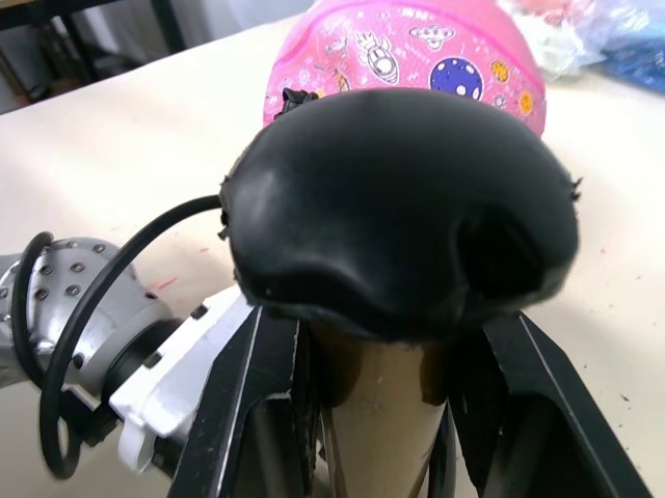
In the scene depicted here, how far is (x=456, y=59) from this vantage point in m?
0.170

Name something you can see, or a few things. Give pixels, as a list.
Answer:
- black handle (400, 208)

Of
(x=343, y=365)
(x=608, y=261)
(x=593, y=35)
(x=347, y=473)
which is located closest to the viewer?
(x=343, y=365)

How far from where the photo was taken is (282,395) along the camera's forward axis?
58 millimetres

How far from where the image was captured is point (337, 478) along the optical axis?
3.70 inches

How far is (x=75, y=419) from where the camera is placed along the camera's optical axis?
0.510 feet

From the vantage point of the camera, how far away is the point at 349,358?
0.210 ft

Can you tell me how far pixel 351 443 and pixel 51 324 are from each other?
150mm

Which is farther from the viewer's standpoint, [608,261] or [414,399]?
[608,261]

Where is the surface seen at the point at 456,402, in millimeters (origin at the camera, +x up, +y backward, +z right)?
(-28, -74, 23)

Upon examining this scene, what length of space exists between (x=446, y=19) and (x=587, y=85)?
0.334m

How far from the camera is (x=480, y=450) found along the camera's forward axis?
0.066m

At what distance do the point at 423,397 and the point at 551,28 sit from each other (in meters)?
0.517

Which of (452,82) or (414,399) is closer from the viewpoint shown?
(414,399)

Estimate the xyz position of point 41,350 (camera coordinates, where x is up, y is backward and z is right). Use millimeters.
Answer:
(-42, -165, -120)

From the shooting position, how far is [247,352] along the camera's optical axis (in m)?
0.064

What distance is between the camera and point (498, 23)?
0.179m

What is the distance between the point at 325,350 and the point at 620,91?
1.550ft
